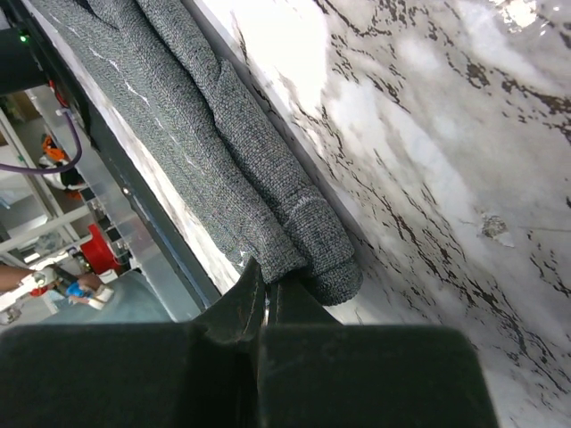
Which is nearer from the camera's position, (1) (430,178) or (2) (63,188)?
(1) (430,178)

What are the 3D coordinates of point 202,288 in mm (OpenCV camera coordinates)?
(-95, 80, 387)

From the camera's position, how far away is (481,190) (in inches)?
2.97

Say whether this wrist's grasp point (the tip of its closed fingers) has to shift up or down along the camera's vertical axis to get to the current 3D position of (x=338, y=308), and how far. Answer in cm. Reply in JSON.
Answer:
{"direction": "down", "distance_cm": 2.1}

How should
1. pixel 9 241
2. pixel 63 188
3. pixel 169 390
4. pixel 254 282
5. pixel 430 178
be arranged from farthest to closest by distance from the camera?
pixel 63 188, pixel 9 241, pixel 254 282, pixel 430 178, pixel 169 390

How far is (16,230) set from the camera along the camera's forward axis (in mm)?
2003

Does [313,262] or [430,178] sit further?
[313,262]

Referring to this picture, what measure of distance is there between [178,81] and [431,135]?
0.284 ft

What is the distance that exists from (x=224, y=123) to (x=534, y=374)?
4.47 inches

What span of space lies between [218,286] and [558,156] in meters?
0.293

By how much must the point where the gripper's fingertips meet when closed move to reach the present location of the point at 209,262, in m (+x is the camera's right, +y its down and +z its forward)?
(-0.061, 0.020, 0.149)

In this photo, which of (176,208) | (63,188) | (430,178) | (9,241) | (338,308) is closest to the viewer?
(430,178)

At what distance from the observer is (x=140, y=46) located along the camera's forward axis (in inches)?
4.85

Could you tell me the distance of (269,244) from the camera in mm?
110

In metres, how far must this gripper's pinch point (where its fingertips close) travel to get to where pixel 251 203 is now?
0.043

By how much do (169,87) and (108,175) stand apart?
17.02 inches

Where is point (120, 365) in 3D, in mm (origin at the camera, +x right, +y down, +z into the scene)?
(-15, 14, 32)

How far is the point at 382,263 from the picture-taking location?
0.378 ft

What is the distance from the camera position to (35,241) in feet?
6.525

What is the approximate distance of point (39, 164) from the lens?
2052 mm

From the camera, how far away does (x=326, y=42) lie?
8.8 cm

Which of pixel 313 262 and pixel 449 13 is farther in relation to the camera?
pixel 313 262

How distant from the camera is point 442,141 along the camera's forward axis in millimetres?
77

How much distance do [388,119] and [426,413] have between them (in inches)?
2.77

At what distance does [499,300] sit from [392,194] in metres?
0.037

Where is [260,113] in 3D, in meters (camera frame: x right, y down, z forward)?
(-0.009, -0.034, 0.117)

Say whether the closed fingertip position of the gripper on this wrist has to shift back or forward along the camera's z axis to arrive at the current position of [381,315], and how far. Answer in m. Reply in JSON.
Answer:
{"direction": "back", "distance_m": 0.018}
